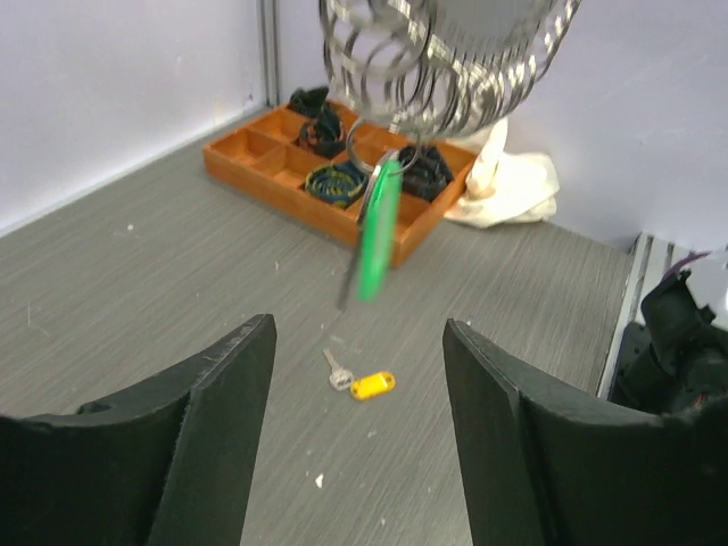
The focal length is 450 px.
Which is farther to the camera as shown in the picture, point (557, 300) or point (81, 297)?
point (557, 300)

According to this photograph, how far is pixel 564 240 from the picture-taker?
660mm

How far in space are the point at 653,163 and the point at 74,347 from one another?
0.771 metres

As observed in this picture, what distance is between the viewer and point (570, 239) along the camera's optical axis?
664mm

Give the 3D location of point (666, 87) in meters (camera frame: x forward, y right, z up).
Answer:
(0.572, 0.392, 0.244)

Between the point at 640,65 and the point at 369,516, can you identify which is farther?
the point at 640,65

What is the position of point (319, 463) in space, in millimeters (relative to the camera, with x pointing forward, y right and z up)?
(398, -41, -169)

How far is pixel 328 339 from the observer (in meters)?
0.496

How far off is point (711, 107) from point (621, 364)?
1.169 feet

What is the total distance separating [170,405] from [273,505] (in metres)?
0.345

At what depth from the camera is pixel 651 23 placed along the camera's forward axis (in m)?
0.545

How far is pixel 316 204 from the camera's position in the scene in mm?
596

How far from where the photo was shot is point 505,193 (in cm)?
64.8

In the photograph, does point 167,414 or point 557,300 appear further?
point 557,300

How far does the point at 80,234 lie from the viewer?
57.6cm

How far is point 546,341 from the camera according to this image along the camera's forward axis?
1.709ft

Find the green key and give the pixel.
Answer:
(378,233)

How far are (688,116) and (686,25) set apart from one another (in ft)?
0.363
